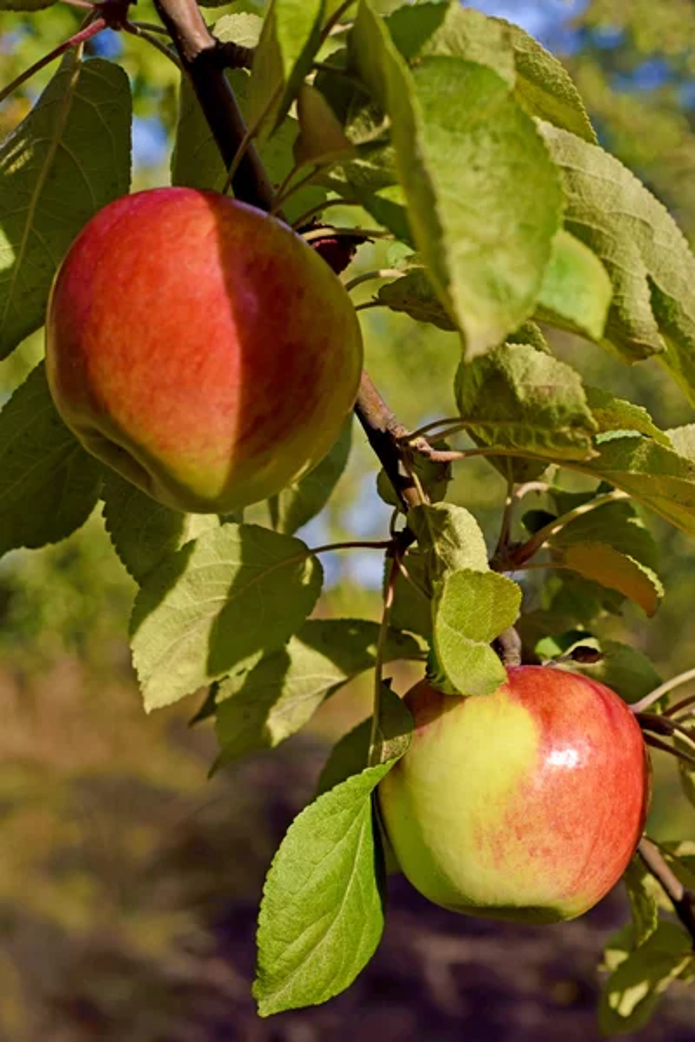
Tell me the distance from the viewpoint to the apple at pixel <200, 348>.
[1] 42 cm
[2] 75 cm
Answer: 1
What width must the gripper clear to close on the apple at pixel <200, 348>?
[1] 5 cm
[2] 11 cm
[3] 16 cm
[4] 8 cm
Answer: 4
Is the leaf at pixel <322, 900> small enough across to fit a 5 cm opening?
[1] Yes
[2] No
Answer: 1
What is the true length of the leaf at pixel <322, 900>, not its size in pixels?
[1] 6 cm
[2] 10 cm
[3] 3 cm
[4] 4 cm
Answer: 1
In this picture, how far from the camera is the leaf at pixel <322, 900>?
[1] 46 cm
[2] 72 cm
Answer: 1
